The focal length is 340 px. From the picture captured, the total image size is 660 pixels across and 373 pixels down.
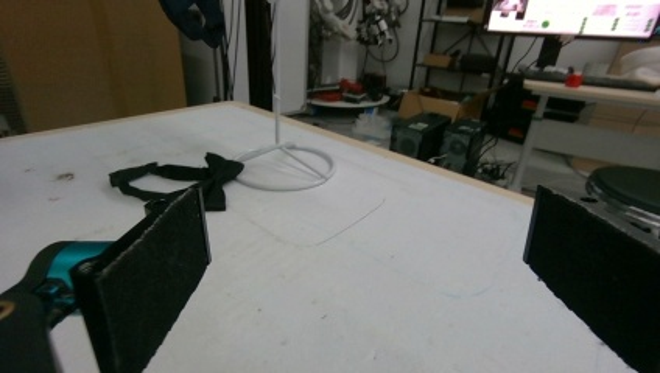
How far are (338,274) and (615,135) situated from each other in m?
1.78

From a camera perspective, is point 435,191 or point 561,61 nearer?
point 435,191

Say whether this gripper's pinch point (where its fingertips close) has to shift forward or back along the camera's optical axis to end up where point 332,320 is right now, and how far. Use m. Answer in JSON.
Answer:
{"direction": "forward", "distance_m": 0.114}

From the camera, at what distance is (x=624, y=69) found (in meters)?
1.36

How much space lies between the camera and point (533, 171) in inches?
83.41

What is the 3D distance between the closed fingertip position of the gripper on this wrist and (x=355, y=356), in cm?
13.3

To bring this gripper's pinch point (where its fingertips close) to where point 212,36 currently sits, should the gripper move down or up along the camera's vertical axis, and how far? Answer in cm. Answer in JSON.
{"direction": "up", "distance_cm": 15.1}

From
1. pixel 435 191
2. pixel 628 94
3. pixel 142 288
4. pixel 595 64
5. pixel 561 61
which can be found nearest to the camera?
pixel 142 288

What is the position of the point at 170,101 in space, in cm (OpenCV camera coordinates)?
(-95.5, -50.4, 201.6)

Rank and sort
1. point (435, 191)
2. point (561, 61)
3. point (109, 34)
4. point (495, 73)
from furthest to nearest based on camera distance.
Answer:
point (495, 73), point (561, 61), point (109, 34), point (435, 191)

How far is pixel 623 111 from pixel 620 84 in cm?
85.2

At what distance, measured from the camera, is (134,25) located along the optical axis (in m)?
1.73

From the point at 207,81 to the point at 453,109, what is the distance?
1.72 metres

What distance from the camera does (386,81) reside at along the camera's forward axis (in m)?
3.42

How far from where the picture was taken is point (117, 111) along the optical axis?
1821mm

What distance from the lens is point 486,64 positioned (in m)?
2.67

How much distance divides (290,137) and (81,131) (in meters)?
0.33

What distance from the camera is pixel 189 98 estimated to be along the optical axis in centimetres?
247.0

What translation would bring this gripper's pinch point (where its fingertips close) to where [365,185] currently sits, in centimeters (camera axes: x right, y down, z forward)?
(3.3, -0.7, 29.6)

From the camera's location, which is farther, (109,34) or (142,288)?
(109,34)

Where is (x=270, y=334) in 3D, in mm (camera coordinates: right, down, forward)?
(-38, 95, 214)

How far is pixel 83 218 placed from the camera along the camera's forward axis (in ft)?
1.04

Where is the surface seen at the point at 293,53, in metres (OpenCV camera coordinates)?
(-0.277, -1.000, 2.548)

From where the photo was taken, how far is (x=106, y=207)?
33.6 cm

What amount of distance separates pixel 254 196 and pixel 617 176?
1.08 meters

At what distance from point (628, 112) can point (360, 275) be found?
2.29 m

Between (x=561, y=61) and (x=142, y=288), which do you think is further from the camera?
(x=561, y=61)
